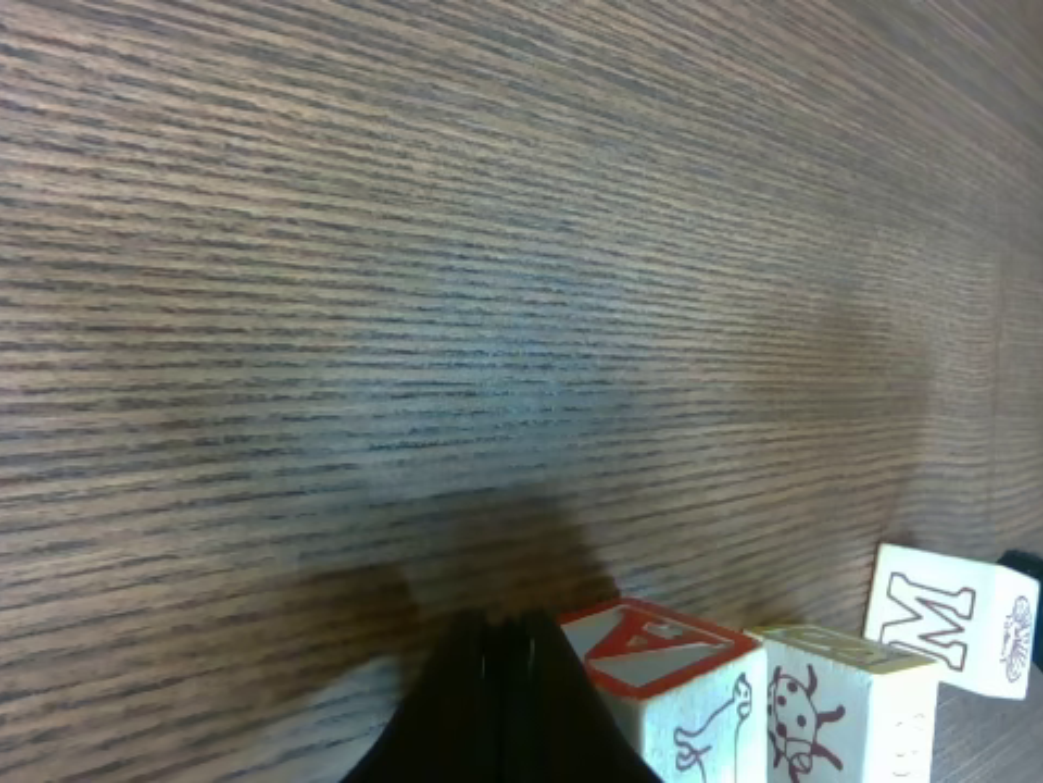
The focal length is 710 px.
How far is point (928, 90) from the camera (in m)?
0.203
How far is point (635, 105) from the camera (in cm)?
12.8
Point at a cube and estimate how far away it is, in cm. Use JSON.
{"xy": [954, 607], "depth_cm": 17.6}
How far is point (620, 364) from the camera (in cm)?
12.7
